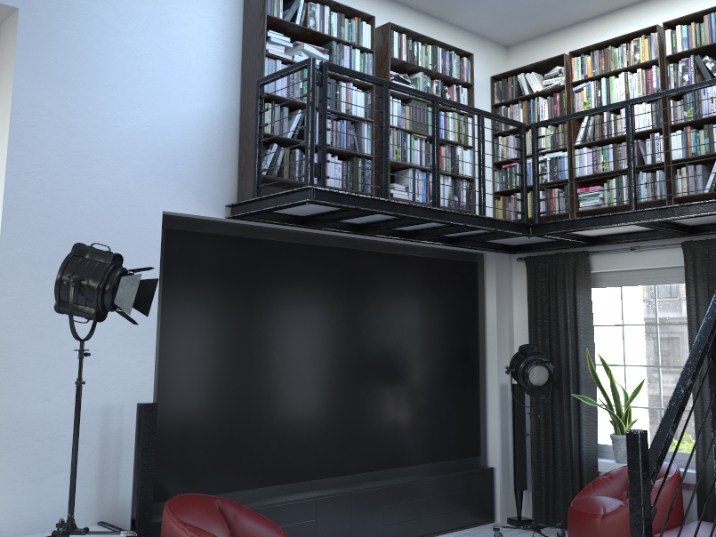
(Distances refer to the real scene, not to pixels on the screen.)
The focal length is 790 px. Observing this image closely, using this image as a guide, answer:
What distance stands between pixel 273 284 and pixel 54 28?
226cm

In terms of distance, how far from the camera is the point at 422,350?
6832 mm

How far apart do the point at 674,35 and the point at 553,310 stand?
2.54 meters

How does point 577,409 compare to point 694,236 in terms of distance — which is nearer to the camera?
point 694,236

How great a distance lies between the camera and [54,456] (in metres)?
4.66

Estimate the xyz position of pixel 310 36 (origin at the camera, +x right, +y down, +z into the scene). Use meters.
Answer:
(-0.36, -1.74, 5.84)

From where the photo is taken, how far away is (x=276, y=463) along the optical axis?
19.0 ft

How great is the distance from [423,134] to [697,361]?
14.6 feet

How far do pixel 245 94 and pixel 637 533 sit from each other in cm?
433

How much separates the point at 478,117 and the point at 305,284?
6.02 feet

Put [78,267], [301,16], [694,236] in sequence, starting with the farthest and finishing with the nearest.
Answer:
[694,236]
[301,16]
[78,267]

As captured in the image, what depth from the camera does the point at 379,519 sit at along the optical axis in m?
6.28

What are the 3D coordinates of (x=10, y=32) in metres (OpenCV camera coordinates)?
(-2.09, -1.42, 4.74)

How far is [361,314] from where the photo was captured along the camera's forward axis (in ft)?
21.0

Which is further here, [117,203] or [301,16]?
[301,16]

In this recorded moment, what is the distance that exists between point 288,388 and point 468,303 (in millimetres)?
2121

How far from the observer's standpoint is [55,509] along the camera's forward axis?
4.65 m

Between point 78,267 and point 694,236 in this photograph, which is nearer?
point 78,267

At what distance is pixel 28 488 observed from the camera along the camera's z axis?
456cm

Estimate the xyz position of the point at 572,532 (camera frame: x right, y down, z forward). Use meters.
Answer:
(1.57, 1.92, 5.82)

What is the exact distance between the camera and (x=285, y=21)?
557 centimetres

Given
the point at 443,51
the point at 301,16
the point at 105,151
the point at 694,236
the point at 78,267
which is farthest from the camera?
the point at 443,51

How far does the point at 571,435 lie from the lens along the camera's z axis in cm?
682
